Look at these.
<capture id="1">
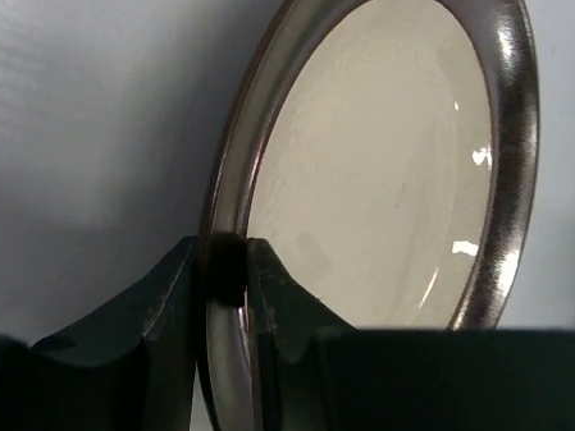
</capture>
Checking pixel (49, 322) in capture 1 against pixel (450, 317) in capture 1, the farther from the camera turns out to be pixel (450, 317) in capture 1.
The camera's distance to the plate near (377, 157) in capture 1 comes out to 8 inches.
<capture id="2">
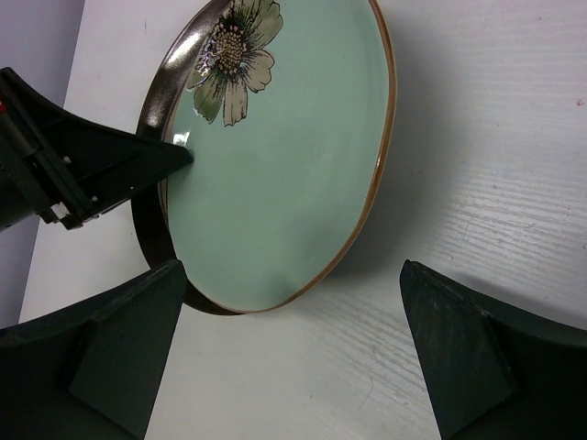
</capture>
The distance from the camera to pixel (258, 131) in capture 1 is 5 inches.
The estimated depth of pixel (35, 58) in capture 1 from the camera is 5 inches.
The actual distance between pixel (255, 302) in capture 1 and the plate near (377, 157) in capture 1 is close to 5 inches.
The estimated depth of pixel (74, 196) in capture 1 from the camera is 5 inches.
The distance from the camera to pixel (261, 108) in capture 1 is 5 inches.
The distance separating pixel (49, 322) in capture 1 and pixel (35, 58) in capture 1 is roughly 3 inches.
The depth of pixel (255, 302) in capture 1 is 4 inches.
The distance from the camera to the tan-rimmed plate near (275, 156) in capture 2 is 8 inches.
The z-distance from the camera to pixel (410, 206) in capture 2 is 7 inches.
